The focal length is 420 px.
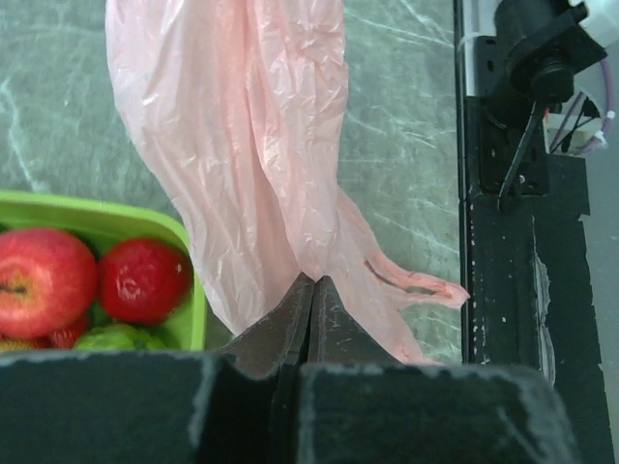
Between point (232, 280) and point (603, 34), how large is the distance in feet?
1.098

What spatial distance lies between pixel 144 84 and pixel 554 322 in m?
0.389

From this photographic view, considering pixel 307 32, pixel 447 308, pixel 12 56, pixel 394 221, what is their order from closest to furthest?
pixel 307 32 → pixel 447 308 → pixel 394 221 → pixel 12 56

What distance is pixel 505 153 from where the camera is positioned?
0.421 metres

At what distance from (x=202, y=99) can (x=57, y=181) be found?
38.0 centimetres

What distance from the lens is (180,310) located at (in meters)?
0.382

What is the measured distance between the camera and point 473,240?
403 millimetres

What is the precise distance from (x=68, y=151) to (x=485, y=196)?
0.440 m

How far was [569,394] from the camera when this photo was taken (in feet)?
1.151

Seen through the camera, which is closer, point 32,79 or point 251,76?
point 251,76

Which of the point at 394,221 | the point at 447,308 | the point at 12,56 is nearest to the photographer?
the point at 447,308

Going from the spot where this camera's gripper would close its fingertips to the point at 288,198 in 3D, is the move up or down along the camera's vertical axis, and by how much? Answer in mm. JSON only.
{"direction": "up", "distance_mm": 29}

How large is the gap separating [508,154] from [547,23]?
0.139 m

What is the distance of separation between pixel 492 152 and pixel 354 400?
0.445 metres

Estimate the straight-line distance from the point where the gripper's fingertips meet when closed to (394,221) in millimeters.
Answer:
280

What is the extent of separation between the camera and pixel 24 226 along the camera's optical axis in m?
0.391

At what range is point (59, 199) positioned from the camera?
348 millimetres

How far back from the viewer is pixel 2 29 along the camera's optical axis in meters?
0.514

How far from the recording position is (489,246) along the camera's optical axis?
0.400 meters

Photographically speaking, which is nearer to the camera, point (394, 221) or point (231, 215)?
point (231, 215)

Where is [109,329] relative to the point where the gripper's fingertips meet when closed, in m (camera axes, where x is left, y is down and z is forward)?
(0.156, 0.057, 0.180)

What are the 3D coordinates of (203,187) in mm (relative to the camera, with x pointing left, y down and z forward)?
(35, -15, 141)

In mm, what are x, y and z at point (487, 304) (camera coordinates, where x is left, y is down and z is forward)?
(-168, 68, 383)

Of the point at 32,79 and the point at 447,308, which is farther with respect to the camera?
the point at 32,79

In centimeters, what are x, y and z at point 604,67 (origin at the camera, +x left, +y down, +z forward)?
(-34.2, -19.1, 45.9)

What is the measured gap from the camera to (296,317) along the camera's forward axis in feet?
0.329

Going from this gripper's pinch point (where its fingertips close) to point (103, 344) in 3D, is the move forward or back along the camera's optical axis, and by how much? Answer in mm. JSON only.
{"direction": "forward", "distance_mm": 168}
